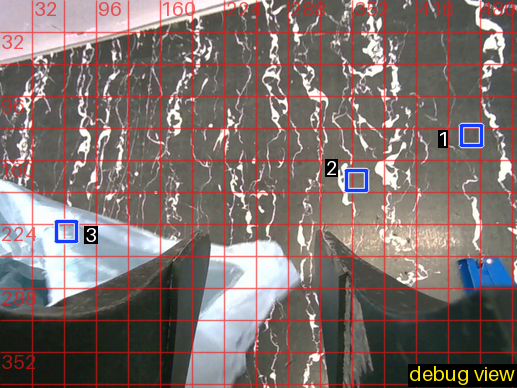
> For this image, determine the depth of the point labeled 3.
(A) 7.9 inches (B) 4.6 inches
A
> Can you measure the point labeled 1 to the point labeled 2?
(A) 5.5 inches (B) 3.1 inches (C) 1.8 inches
A
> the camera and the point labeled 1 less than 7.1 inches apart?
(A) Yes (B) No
B
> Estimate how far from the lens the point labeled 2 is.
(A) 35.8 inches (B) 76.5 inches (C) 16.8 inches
C
